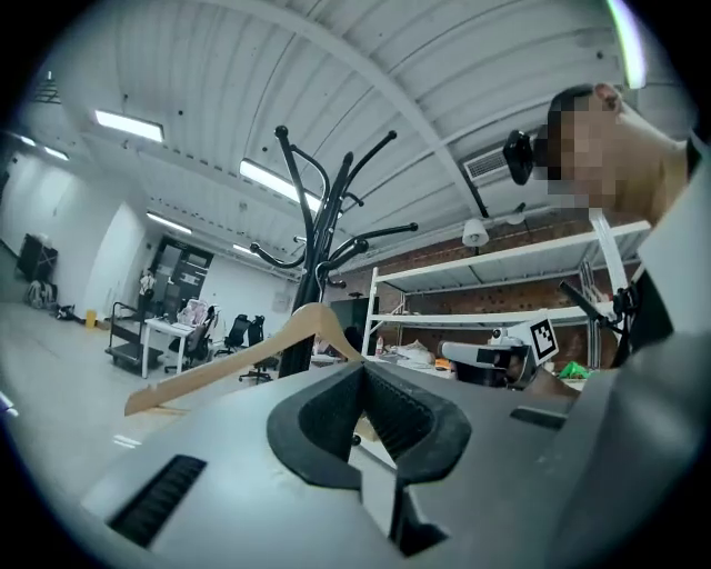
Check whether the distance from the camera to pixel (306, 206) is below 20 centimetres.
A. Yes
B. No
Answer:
B
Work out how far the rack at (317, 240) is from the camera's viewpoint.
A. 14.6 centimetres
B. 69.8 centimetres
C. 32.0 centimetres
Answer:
C
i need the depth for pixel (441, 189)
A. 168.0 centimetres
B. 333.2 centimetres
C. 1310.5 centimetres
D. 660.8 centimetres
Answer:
A
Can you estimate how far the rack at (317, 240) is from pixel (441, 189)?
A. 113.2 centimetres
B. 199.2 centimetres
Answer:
B
